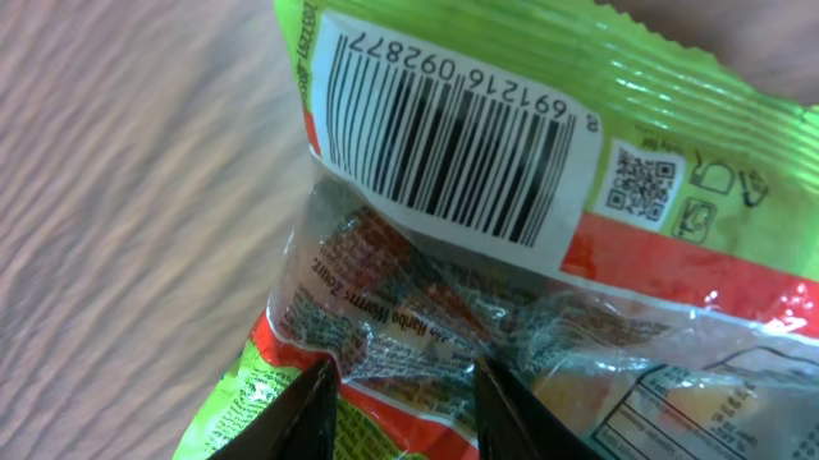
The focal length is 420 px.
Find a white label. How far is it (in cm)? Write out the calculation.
Location: (465, 146)
Edge pixels: (312, 98), (586, 193)
Size in the image = √((586 − 312)² + (193 − 98)²) = 290 px
Physical size ≈ 5.9 cm
Distance from the camera = focal length × physical size ÷ size in the image = 420 × 5.9 ÷ 290 = 8.5 cm
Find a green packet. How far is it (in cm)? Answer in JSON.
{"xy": [579, 164], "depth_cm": 7.9}
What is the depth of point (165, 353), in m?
0.135
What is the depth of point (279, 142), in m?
0.100
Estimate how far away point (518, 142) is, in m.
0.079
